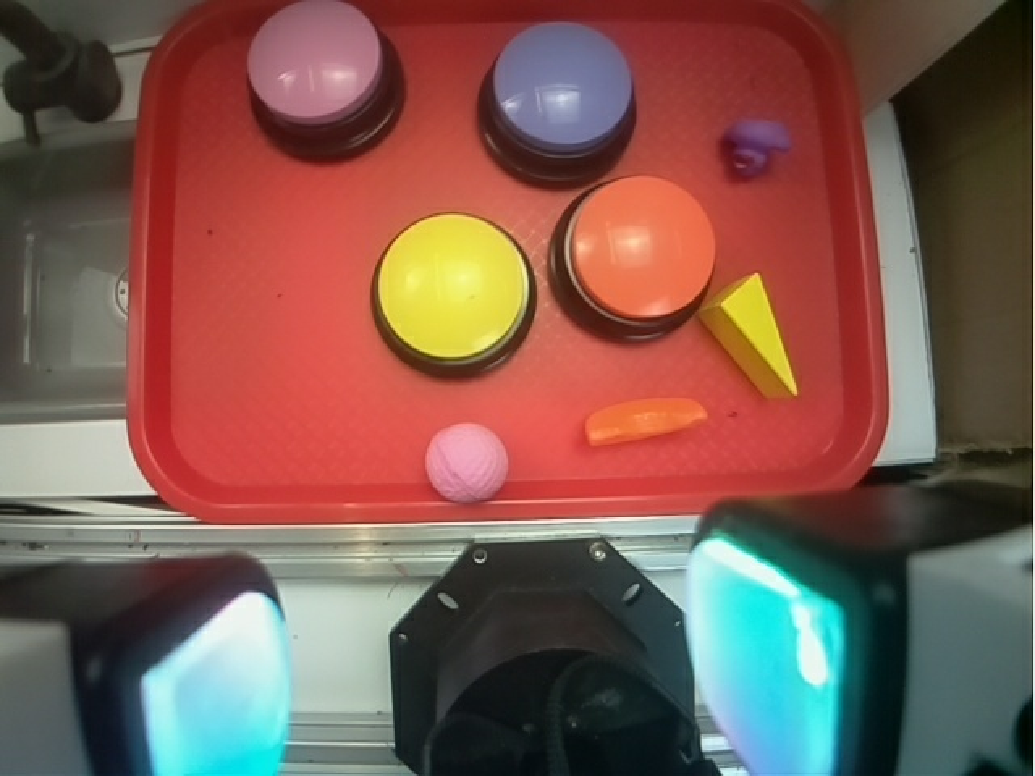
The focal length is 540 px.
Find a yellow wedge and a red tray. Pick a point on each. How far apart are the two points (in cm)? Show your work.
Yellow wedge: pixel (752, 330), depth ~ 26.3 cm
Red tray: pixel (259, 438), depth ~ 28.5 cm
Offset across the image ~ 26.2 cm
Depth offset = 28.5 - 26.3 = 2.2 cm
Total distance = sqrt(offset across the image**2 + depth offset**2) = sqrt(26.2**2 + 2.2**2) = 26.3 cm
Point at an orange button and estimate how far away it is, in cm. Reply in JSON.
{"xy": [641, 253], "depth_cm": 25.8}
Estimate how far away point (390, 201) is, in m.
0.292
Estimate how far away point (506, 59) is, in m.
0.265
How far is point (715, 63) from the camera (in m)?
0.300
